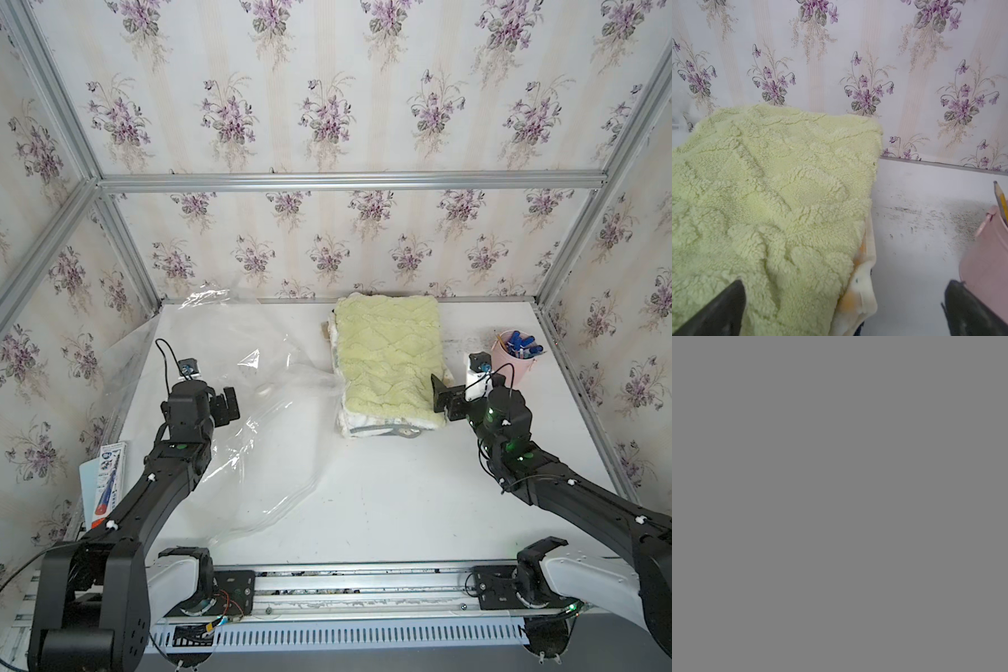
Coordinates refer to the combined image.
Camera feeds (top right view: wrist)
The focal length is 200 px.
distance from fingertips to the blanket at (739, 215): 14.3 centimetres.
